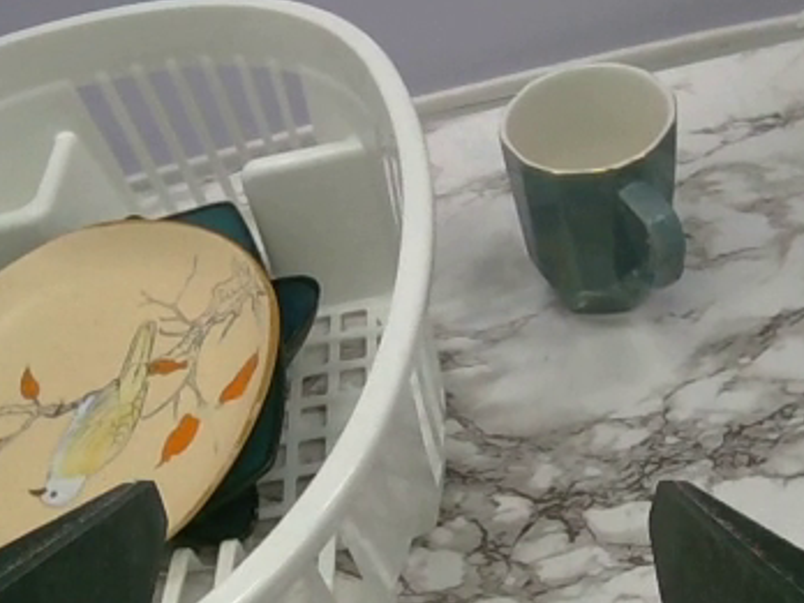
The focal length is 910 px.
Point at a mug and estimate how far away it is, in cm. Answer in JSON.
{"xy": [590, 132], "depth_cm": 45.5}
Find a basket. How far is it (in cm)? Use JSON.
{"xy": [167, 105], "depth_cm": 52.4}
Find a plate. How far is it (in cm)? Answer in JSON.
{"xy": [107, 363], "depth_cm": 45.9}
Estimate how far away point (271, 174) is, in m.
0.473
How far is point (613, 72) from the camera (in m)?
0.445
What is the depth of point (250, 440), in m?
0.408
